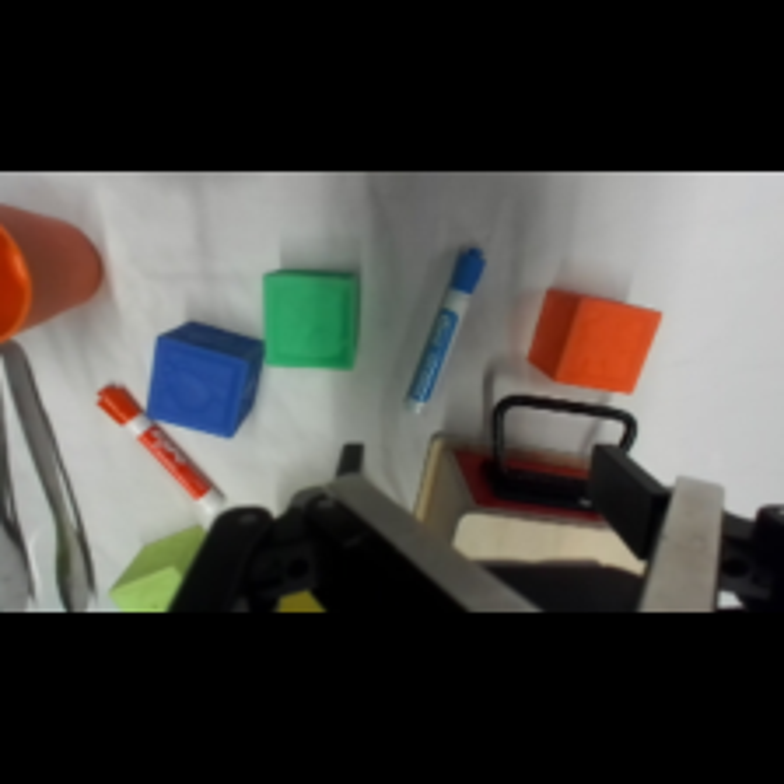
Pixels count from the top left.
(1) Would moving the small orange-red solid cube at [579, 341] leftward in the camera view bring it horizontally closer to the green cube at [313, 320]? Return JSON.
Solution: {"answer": "yes"}
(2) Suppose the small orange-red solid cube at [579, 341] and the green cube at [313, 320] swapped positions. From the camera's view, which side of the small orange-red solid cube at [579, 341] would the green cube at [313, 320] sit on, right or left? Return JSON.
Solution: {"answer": "right"}
